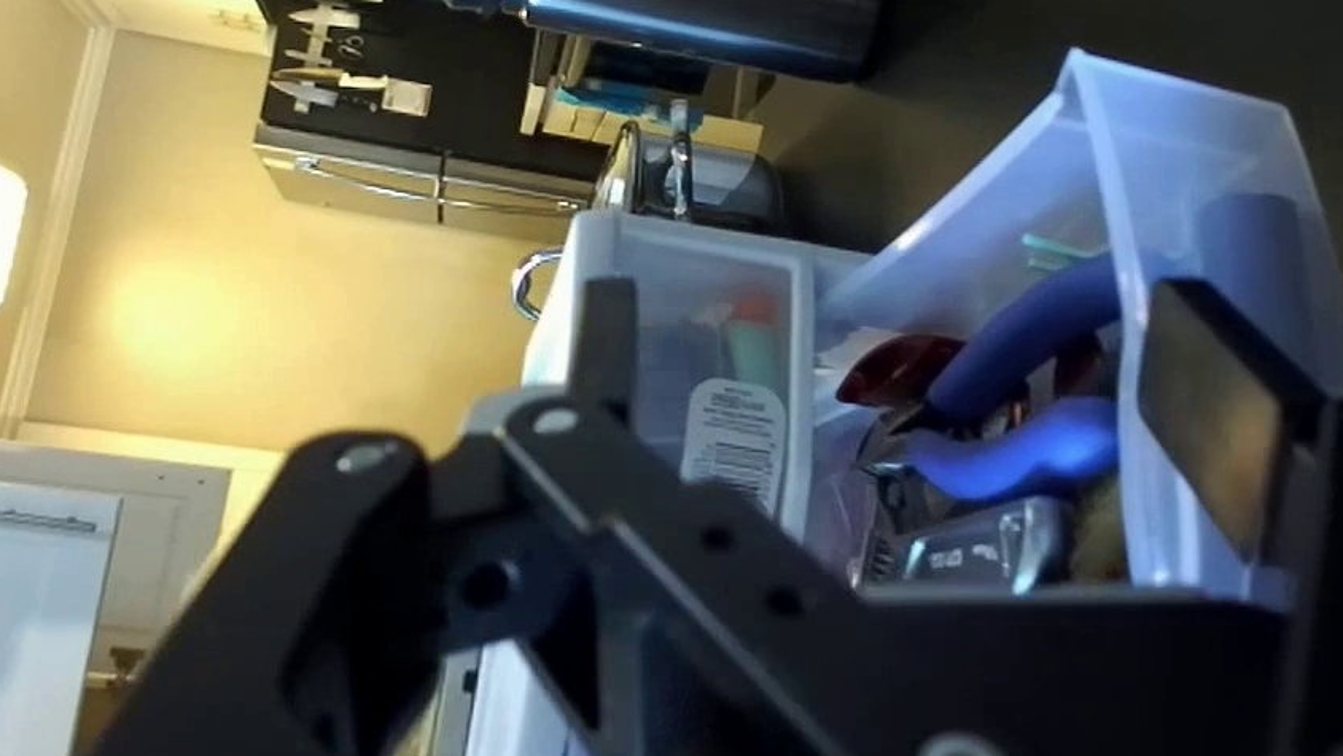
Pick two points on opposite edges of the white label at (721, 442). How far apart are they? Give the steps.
Physical size ≈ 2.7 cm
Edge pixels: (684, 437), (782, 451)
Size in the image = √((782 - 684)² + (451 - 437)²) = 99 px
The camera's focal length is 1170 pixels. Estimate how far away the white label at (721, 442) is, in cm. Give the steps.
Distance from the camera = focal length × physical size / size in the image = 1170 × 2.7 / 99 = 31.9 cm
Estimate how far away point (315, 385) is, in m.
3.874
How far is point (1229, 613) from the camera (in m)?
0.095
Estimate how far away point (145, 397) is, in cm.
377.6
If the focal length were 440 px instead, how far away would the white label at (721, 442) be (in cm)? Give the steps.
Distance from the camera = focal length × physical size / size in the image = 440 × 2.7 / 99 = 12.0 cm
